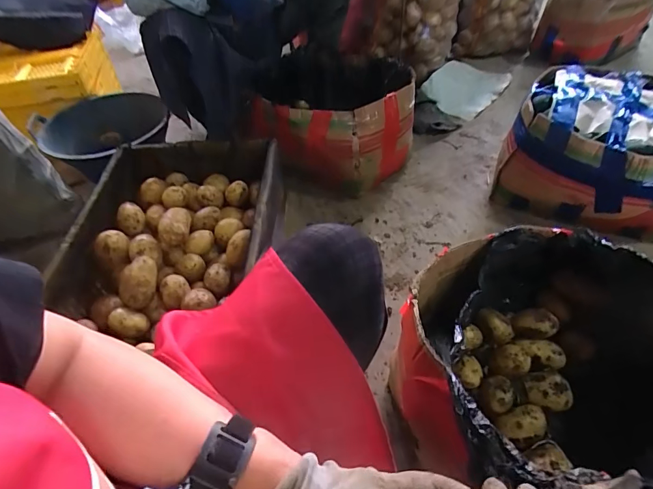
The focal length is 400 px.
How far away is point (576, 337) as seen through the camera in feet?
2.610

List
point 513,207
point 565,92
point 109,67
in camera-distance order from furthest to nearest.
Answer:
point 109,67
point 513,207
point 565,92

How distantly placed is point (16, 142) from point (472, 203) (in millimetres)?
1211

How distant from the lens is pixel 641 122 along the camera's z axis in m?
0.937

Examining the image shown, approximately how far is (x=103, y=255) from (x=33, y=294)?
2.056 feet

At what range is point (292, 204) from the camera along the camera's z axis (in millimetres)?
1245

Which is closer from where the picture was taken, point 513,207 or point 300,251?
point 300,251

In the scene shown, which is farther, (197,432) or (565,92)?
(565,92)

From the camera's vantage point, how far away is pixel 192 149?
3.444 ft

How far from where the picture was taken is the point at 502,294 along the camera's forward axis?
815mm

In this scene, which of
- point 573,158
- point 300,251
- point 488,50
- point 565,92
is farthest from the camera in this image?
point 488,50

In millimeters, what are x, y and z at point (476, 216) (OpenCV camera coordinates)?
(439, -83, 1176)

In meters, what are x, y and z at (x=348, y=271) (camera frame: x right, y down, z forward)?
(0.024, 0.030, 0.439)

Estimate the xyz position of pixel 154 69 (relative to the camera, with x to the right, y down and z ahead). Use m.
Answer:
(-0.456, -0.463, 1.068)

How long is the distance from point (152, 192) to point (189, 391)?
0.795 m

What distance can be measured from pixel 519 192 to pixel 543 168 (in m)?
0.090

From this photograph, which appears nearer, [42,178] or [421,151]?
[42,178]

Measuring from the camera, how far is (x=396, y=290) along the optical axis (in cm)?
96.3

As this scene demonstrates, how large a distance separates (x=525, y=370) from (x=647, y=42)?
2.035m

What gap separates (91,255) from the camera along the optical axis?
2.813ft

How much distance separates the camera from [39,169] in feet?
3.391

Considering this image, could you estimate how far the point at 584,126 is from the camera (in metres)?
0.929

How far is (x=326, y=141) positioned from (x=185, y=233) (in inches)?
17.56
